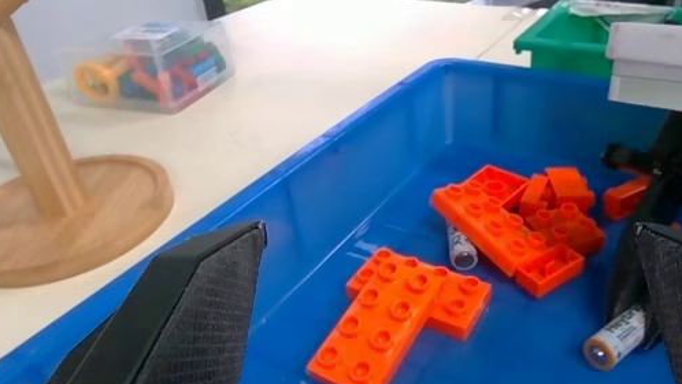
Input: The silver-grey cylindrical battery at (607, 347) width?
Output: 1.2 centimetres
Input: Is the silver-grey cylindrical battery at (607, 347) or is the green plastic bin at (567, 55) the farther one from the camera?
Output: the green plastic bin
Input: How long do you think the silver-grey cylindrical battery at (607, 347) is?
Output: 2.8 centimetres
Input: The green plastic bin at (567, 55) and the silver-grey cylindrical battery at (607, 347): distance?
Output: 19.7 centimetres
